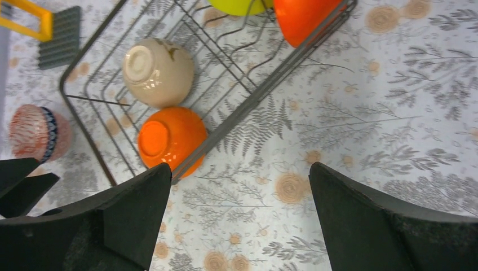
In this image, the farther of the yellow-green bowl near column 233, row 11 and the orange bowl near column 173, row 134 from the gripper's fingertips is the yellow-green bowl.
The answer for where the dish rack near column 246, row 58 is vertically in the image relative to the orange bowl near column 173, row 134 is up.
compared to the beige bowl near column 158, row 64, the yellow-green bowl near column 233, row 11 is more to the right in this shot.
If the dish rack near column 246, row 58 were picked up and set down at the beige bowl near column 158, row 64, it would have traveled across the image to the left.
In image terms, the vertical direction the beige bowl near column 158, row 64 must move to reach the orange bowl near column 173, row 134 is down.
